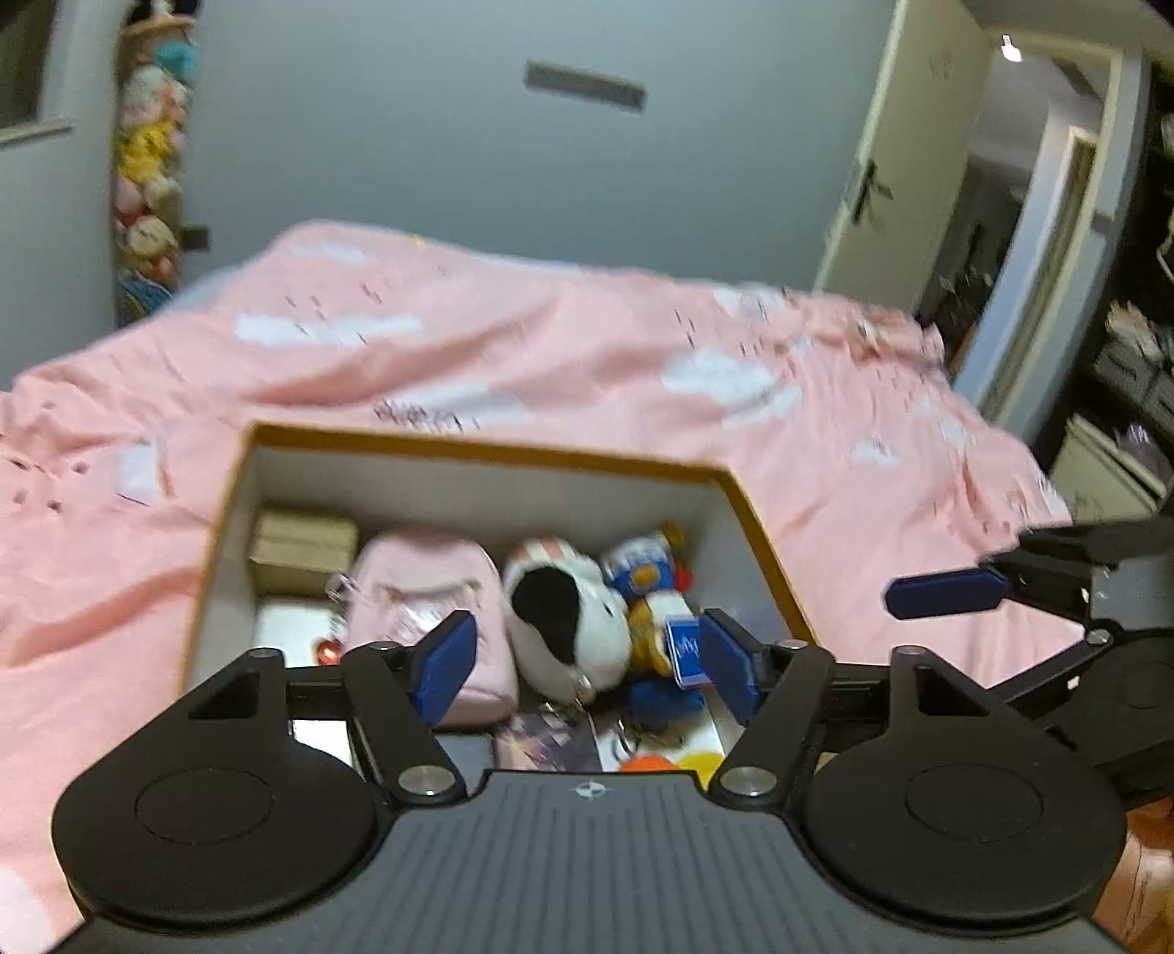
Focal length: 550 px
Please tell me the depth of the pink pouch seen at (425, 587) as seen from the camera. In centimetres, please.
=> Close to 28.1 centimetres.
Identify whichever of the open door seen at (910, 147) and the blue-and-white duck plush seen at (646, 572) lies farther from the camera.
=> The open door, it's more distant.
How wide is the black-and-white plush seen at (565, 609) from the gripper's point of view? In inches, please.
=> Probably around 2.6 inches.
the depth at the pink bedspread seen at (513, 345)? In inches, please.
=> About 22.0 inches from the camera.
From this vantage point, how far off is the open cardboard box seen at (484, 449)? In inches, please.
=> Estimated at 11.8 inches.
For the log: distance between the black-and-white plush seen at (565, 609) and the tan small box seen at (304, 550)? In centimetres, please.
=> roughly 14.5 centimetres
